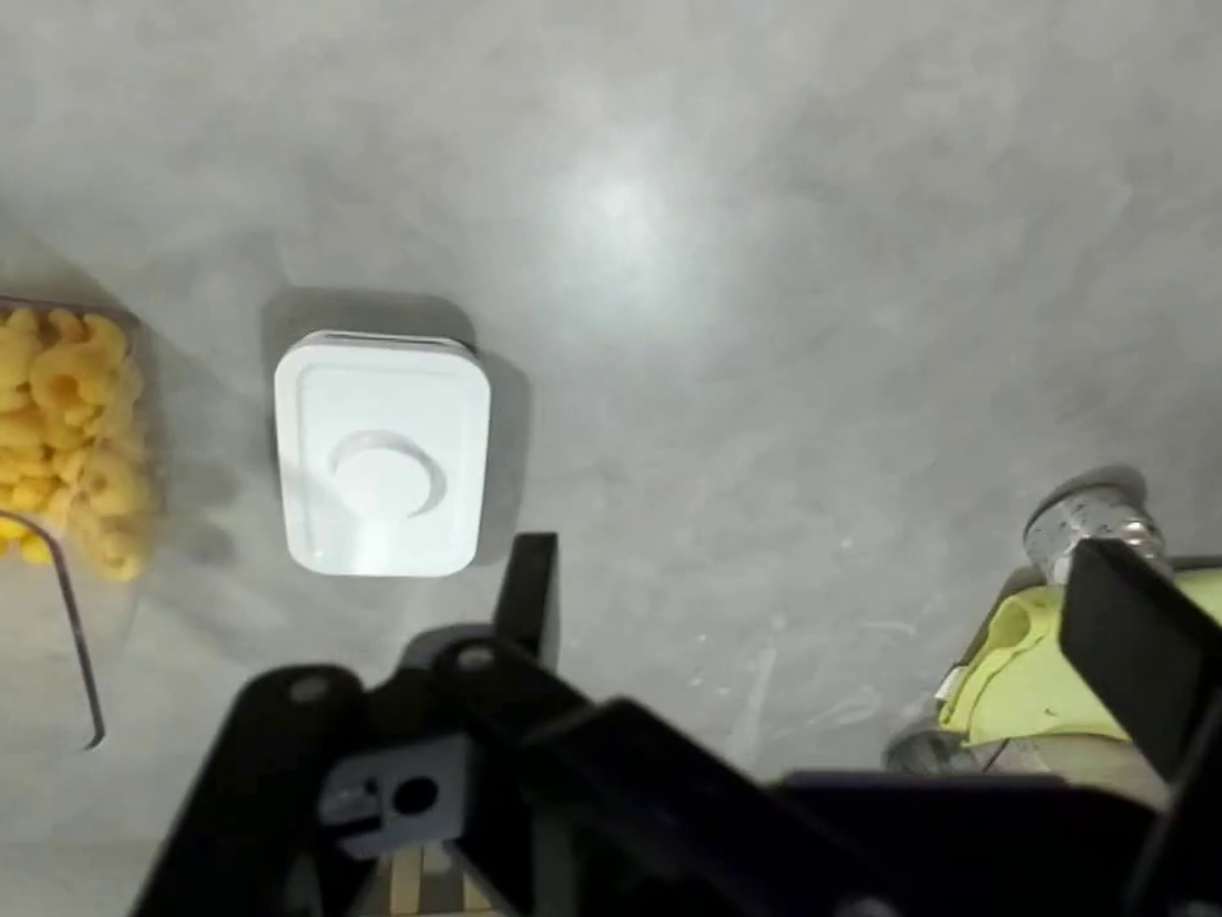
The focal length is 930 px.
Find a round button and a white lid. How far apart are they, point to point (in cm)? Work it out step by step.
Round button: at (386, 482), depth ≈ 49.3 cm
White lid: at (381, 396), depth ≈ 46.8 cm
Offset in the image plane ≈ 4.3 cm
Depth offset = 49.3 - 46.8 = 2.5 cm
Distance = √(offset in the image plane² + depth offset²) = √(4.3² + 2.5²) = 5.0 cm
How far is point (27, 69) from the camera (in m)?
0.38
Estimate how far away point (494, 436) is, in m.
0.53
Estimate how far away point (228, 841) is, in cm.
8.4
